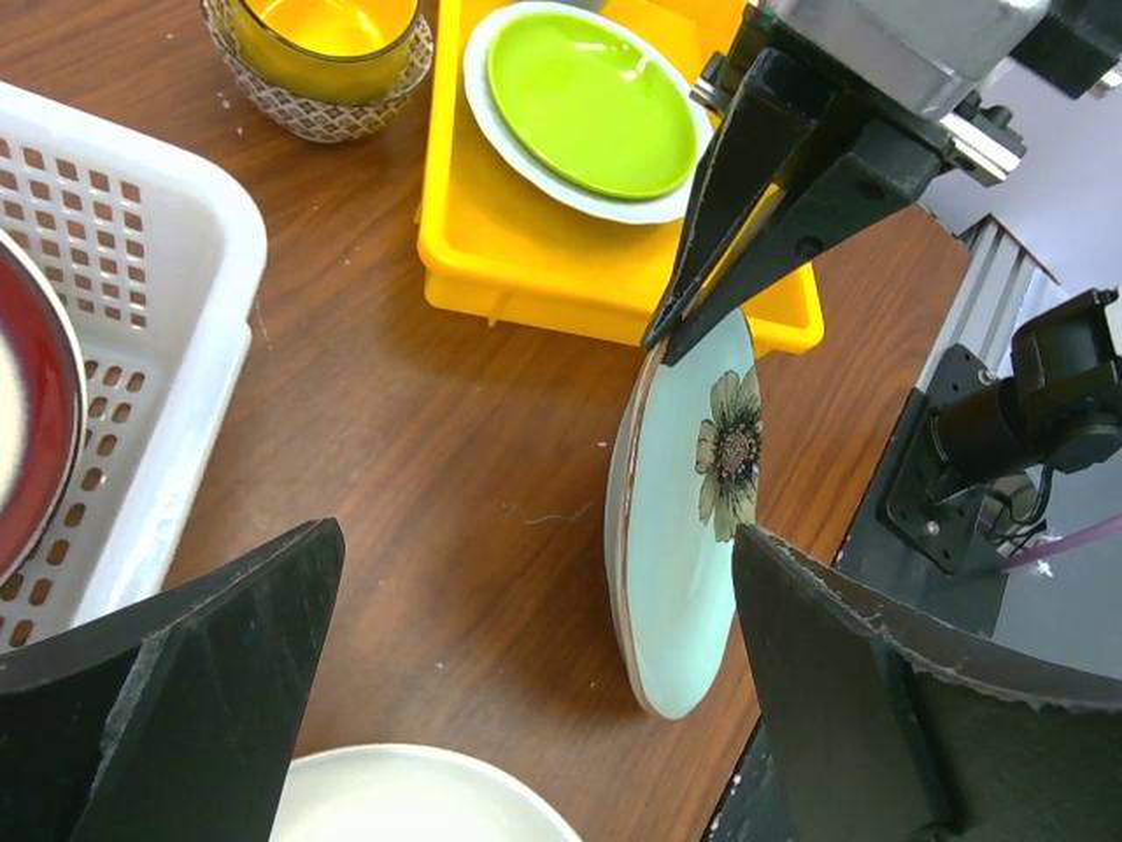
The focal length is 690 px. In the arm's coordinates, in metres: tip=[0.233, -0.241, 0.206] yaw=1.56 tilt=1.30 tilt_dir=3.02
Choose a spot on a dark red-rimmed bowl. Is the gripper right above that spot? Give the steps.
Dark red-rimmed bowl: pixel (44, 413)
Spot straight below the gripper: (399, 649)
Error right in the picture ≈ -0.138 m
Error up in the picture ≈ 0.064 m
Picture right, in the arm's axes = (cos(yaw), sin(yaw)) = (cos(1.56), sin(1.56)) = (0.011, 1.000)
Picture up, in the arm's axes = (-sin(yaw), cos(yaw)) = (-1.000, 0.011)
Move = error right × picture right + error up × picture up = -0.138 × (0.011, 1.000) + 0.064 × (-1.000, 0.011) = (-0.066, -0.137) m
New position = tip + move = (0.233, -0.241) + (-0.066, -0.137) = (0.167, -0.378) m
Distance to move = √((-0.066)² + (-0.137)²) = 0.152 m
Lined up (within 0.02 m)? 0.152 ≥ 0.02, so no
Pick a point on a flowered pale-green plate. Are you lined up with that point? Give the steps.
Flowered pale-green plate: pixel (684, 481)
Spot straight below the gripper: (399, 649)
Error right in the picture ≈ 0.104 m
Error up in the picture ≈ 0.064 m
Picture right, in the arm's axes = (cos(yaw), sin(yaw)) = (cos(1.56), sin(1.56)) = (0.011, 1.000)
Picture up, in the arm's axes = (-sin(yaw), cos(yaw)) = (-1.000, 0.011)
Move = error right × picture right + error up × picture up = 0.104 × (0.011, 1.000) + 0.064 × (-1.000, 0.011) = (-0.063, 0.105) m
New position = tip + move = (0.233, -0.241) + (-0.063, 0.105) = (0.170, -0.136) m
Distance to move = √((-0.063)² + 0.105²) = 0.122 m
Lined up (within 0.02 m)? 0.122 ≥ 0.02, so no
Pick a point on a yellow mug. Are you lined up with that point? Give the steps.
Yellow mug: pixel (325, 62)
Spot straight below the gripper: (399, 649)
Error right in the picture ≈ -0.073 m
Error up in the picture ≈ 0.246 m
Picture right, in the arm's axes = (cos(yaw), sin(yaw)) = (cos(1.56), sin(1.56)) = (0.011, 1.000)
Picture up, in the arm's axes = (-sin(yaw), cos(yaw)) = (-1.000, 0.011)
Move = error right × picture right + error up × picture up = -0.073 × (0.011, 1.000) + 0.246 × (-1.000, 0.011) = (-0.247, -0.070) m
New position = tip + move = (0.233, -0.241) + (-0.247, -0.070) = (-0.014, -0.311) m
Distance to move = √((-0.247)² + (-0.070)²) = 0.257 m
Lined up (within 0.02 m)? 0.257 ≥ 0.02, so no
